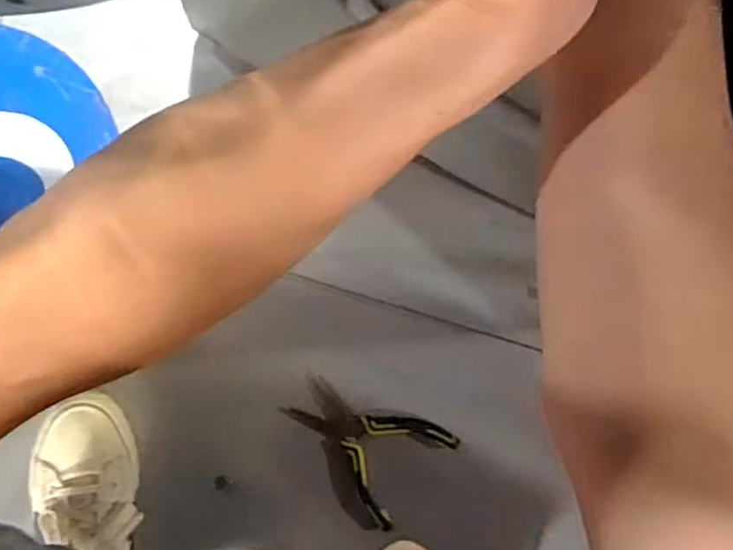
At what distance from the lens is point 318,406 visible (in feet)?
2.23

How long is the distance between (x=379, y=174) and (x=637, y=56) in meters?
0.12

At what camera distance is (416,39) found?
252mm

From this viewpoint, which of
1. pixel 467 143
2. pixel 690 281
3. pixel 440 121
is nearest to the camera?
pixel 440 121

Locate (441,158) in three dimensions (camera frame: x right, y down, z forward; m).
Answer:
(0.064, -0.107, 0.651)

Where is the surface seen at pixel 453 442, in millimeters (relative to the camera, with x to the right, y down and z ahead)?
(78, 161, 676)

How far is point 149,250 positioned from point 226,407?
0.43 m

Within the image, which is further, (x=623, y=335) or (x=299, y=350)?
(x=299, y=350)

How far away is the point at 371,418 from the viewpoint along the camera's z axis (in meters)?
0.68

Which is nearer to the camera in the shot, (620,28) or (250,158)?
(250,158)

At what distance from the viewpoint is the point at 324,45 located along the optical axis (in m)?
0.27

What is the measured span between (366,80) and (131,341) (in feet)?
0.45

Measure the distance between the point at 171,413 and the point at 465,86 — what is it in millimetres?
498

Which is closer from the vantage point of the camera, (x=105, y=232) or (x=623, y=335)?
(x=105, y=232)

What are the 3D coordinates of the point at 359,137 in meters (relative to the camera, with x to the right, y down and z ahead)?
(-0.005, -0.051, 0.255)

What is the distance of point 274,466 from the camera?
66.7cm

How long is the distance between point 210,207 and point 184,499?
471 mm

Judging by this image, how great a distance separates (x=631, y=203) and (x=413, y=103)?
0.10 metres

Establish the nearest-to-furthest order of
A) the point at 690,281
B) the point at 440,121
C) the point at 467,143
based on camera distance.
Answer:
the point at 440,121
the point at 690,281
the point at 467,143

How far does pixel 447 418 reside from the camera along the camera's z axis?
71.0cm

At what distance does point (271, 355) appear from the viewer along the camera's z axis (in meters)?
0.67

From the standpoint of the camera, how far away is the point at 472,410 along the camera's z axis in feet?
2.31

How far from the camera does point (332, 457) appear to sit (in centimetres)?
67.7
